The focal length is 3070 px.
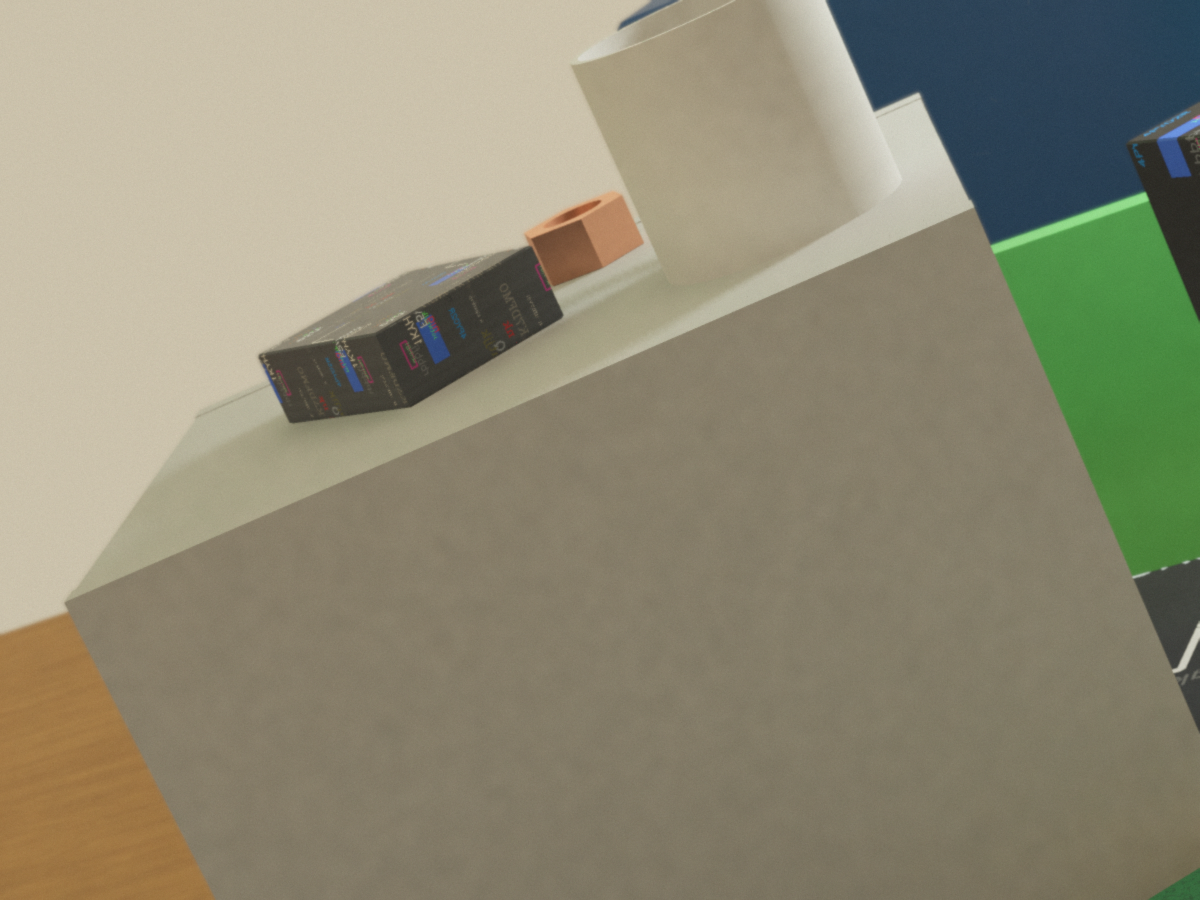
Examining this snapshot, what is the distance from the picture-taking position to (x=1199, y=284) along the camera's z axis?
1.111 m

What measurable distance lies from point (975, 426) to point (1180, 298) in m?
0.517

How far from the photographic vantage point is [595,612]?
3.237 feet

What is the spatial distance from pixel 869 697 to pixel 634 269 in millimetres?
207

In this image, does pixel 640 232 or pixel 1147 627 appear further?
pixel 640 232

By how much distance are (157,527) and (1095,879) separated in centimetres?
33.6

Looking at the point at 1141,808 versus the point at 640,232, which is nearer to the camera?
the point at 1141,808

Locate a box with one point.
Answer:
[411, 336]

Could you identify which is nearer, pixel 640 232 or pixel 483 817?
pixel 483 817

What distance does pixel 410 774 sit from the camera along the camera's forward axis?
1.002 metres

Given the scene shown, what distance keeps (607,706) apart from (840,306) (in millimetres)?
151

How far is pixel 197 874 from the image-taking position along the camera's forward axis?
4.578 metres

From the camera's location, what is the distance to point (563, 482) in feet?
3.204

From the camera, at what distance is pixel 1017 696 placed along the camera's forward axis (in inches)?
38.91

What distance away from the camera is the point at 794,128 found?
1.012 meters

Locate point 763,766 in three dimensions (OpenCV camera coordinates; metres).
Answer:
(0.053, 0.103, 0.997)

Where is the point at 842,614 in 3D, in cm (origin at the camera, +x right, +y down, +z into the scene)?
(7.8, 5.3, 98.4)

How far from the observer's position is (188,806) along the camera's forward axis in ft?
3.307
